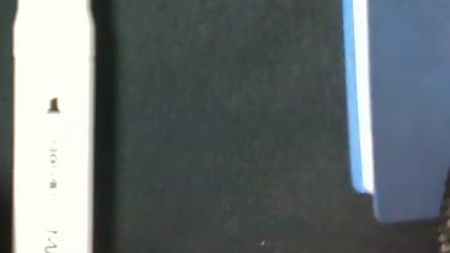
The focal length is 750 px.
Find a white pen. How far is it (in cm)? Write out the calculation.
Pixel: (53, 25)
Opposite edges: (14, 99), (92, 99)
Apparent size = 92 - 14 = 78 px
True size: about 1.5 cm
Depth = focal length * true size / apparent size = 750 * 1.5 / 78 = 14.4 cm
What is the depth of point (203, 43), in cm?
16.5
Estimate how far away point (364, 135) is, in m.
0.157
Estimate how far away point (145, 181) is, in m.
0.163
